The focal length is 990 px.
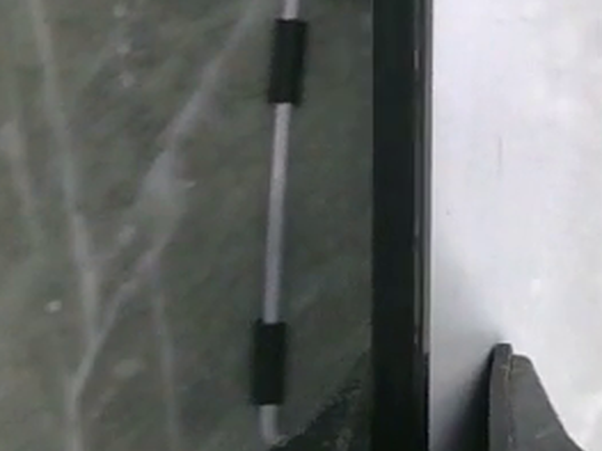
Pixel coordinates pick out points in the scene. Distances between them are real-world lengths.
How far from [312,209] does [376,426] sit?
0.739 feet

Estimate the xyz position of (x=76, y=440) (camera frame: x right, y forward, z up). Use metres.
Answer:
(-0.063, 0.301, -0.063)

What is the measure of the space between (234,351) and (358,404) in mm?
211

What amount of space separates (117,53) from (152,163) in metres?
0.033

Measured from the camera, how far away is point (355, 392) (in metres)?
0.119

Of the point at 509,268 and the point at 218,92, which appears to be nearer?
the point at 509,268

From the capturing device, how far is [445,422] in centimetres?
11.6

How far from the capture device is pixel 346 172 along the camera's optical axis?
13.33 inches

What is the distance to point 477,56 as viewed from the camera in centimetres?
12.4

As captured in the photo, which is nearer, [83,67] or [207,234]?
[83,67]

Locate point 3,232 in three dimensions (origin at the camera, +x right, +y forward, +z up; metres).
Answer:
(-0.078, 0.286, -0.002)

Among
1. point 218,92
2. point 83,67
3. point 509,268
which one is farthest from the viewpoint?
point 218,92

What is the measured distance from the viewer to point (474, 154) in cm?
12.4

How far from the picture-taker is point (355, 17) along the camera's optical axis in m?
0.335

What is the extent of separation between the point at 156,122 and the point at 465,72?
0.641ft

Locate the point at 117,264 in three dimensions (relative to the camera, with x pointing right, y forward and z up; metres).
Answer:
(-0.051, 0.302, -0.012)

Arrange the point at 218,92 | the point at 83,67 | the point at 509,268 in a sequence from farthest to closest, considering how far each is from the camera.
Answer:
the point at 218,92 > the point at 83,67 > the point at 509,268

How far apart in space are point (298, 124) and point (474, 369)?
209mm

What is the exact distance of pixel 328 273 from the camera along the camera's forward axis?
0.338 m

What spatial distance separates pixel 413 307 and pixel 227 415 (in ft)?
0.731

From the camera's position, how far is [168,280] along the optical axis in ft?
1.020

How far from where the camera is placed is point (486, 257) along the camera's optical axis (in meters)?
0.129

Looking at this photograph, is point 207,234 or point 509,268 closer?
point 509,268
